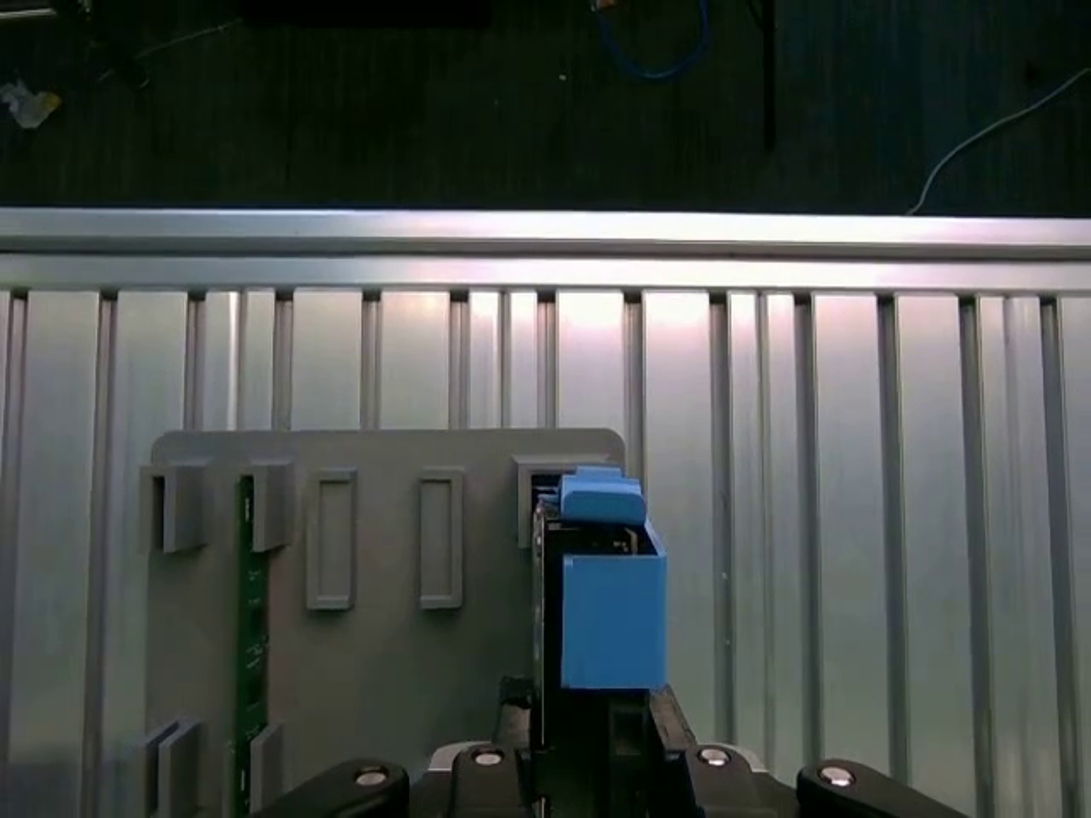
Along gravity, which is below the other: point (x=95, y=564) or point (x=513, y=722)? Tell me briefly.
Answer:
The one that's lower is point (x=95, y=564).
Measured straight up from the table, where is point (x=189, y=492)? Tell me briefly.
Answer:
Point (x=189, y=492) is 21mm above the table.
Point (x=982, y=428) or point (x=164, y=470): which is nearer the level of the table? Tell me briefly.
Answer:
Of point (x=982, y=428) and point (x=164, y=470), point (x=982, y=428) is lower.
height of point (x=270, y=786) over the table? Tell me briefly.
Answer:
Relative to the table, the height of point (x=270, y=786) is 22mm.
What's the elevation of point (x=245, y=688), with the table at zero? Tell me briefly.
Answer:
Relative to the table, the height of point (x=245, y=688) is 27mm.
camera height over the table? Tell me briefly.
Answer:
The camera is 304mm above the table.
